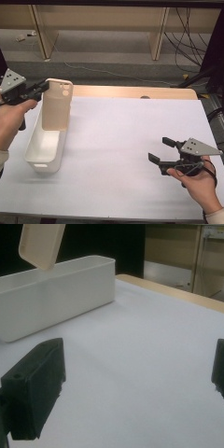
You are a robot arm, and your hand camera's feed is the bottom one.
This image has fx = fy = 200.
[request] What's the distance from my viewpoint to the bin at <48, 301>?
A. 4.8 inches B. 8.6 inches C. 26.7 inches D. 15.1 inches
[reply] D. 15.1 inches
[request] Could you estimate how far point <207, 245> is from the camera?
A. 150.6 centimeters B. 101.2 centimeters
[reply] A. 150.6 centimeters
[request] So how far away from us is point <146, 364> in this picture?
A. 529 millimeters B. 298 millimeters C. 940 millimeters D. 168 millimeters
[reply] B. 298 millimeters
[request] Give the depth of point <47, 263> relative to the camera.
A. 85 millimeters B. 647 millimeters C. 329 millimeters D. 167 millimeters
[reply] C. 329 millimeters
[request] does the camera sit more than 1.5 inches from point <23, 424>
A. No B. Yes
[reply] B. Yes
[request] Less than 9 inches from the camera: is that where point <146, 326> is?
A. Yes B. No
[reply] B. No
